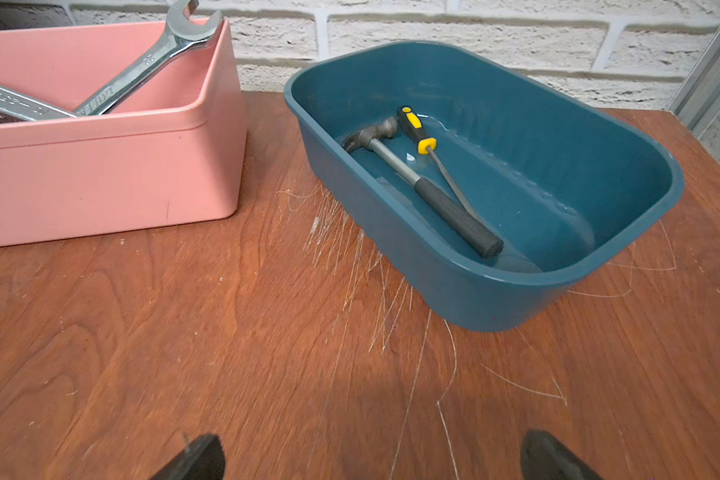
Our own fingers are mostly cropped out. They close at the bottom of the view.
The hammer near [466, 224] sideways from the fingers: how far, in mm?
Right: 60 millimeters.

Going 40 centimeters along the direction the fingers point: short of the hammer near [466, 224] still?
No.

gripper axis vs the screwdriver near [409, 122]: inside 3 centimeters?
No.

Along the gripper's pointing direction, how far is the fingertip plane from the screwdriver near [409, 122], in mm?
264 millimeters.

